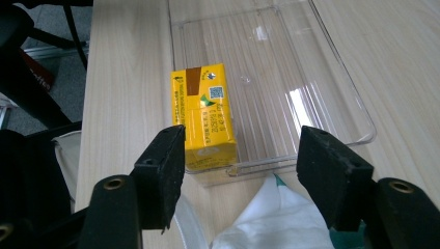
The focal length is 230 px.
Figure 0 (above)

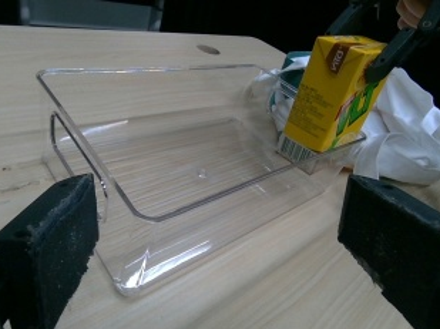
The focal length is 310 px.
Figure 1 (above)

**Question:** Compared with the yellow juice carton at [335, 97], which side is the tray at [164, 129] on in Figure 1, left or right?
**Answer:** Left

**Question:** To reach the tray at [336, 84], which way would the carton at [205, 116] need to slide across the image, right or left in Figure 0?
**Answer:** Right

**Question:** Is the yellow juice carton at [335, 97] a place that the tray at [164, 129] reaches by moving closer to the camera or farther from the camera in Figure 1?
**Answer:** Closer

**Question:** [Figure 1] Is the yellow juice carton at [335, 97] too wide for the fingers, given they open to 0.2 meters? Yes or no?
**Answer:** No

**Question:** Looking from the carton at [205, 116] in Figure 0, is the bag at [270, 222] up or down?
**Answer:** Down

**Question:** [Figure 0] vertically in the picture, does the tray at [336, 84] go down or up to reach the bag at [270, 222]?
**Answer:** Down

